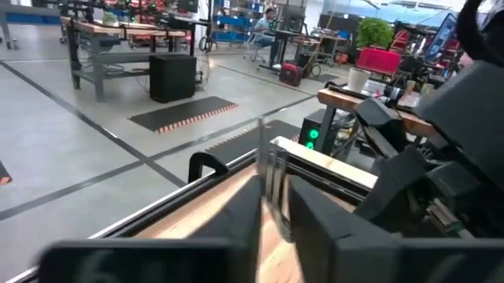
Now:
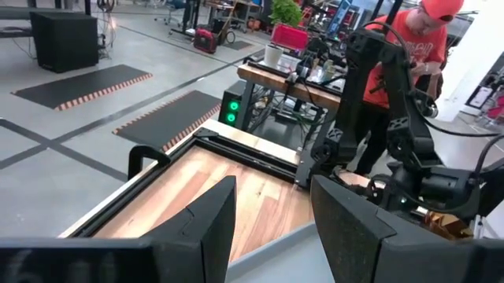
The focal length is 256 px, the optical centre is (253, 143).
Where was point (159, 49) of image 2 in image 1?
[247, 83]
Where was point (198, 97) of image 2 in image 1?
[279, 126]
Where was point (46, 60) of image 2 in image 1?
[156, 93]
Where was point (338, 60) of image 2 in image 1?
[440, 84]
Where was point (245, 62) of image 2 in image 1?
[326, 87]
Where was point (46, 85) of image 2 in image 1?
[153, 112]
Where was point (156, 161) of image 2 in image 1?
[213, 170]
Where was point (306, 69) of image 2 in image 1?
[397, 90]
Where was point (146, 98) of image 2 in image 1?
[230, 125]
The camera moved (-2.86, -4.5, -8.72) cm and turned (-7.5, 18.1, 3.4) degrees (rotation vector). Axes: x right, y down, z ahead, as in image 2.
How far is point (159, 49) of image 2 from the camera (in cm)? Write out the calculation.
Match in image 1: (247, 83)
Lens distortion: small
With the camera's turn undone = (247, 83) rotated by (7.5, -18.1, -3.4) degrees = (155, 44)
Parallax in y = 44 - 49 = -5 px, too small to triangulate
Depth ≈ 458.5 cm
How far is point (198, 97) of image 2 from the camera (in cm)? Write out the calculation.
Match in image 1: (279, 126)
Lens distortion: small
With the camera's turn undone = (279, 126) rotated by (7.5, -18.1, -3.4) degrees = (195, 92)
Parallax in y = 92 - 97 = -5 px, too small to triangulate
Depth ≈ 326.3 cm
